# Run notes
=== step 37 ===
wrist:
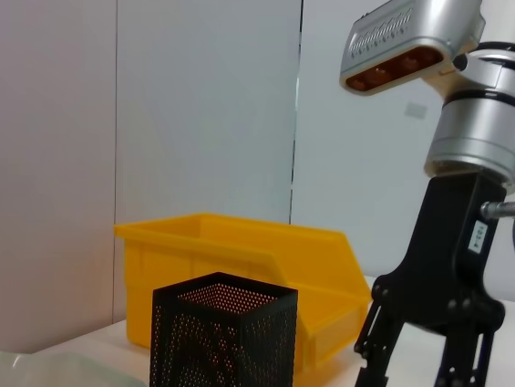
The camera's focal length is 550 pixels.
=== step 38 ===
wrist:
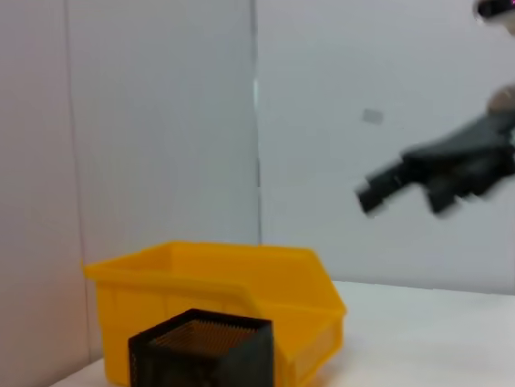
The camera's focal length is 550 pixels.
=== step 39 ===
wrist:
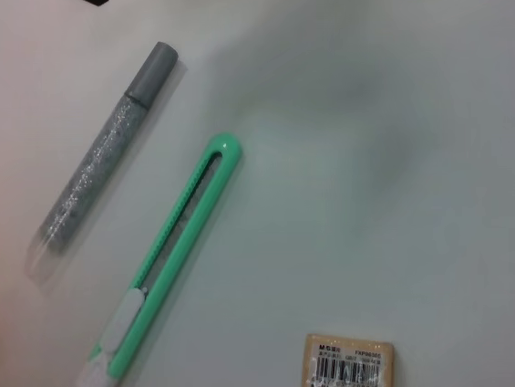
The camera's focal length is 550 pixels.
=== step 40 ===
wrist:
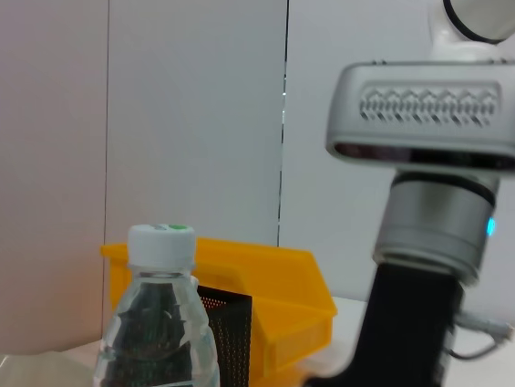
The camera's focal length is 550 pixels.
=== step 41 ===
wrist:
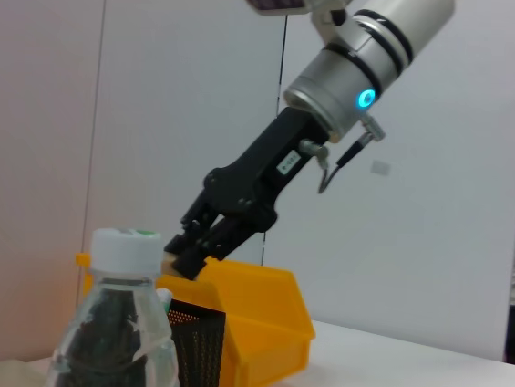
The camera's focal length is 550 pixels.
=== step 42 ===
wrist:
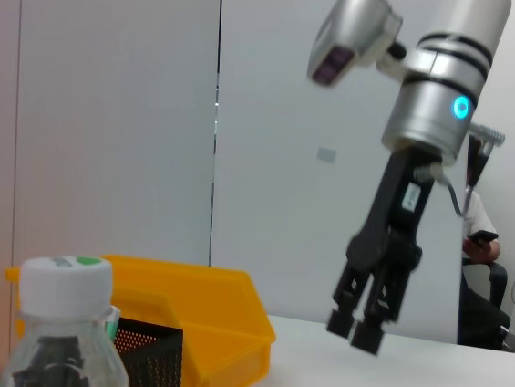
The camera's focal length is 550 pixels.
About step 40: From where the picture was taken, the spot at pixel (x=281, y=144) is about 101.5 centimeters away.
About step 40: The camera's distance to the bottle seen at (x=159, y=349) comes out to 24.6 centimeters.
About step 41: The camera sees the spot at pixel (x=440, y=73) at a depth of 87.2 centimeters.
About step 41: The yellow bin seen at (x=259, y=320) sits 60.7 centimeters from the camera.
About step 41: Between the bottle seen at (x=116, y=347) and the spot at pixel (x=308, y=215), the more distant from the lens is the spot at pixel (x=308, y=215).
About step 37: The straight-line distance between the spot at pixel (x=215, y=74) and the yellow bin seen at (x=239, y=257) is 36.6 centimeters.
